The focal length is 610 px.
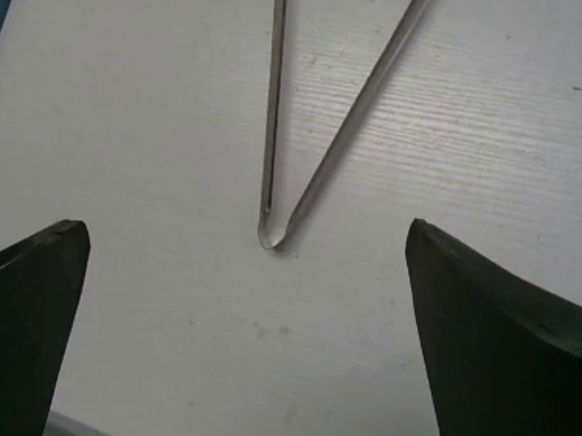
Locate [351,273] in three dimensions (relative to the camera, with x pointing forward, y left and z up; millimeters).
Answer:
(393, -38, -35)

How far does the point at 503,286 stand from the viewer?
0.104 metres

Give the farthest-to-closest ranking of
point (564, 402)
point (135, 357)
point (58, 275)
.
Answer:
point (135, 357)
point (58, 275)
point (564, 402)

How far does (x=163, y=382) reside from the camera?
1.379 ft

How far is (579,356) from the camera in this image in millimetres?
74

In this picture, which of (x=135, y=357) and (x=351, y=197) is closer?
(x=351, y=197)

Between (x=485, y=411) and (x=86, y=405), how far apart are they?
38.8 cm

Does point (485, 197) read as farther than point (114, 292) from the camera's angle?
No

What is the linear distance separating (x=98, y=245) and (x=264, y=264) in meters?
0.125

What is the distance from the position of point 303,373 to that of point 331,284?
59 millimetres

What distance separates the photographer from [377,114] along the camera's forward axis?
39.4 cm

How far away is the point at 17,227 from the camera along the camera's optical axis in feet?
1.494

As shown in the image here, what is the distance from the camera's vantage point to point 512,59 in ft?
1.230

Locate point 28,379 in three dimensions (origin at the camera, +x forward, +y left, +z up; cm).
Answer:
(11.7, 5.0, -3.1)

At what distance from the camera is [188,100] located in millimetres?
426

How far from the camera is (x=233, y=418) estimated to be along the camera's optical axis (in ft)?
1.336

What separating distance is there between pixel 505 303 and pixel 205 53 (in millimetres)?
366

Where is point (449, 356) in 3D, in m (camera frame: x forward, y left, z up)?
(0.120, -0.030, -0.026)

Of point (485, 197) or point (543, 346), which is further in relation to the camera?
point (485, 197)

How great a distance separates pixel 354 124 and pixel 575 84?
135mm

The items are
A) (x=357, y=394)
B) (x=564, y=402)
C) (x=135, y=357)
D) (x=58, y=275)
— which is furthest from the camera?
(x=135, y=357)

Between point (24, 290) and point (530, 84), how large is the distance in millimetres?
339

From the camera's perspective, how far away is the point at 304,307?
1.310ft
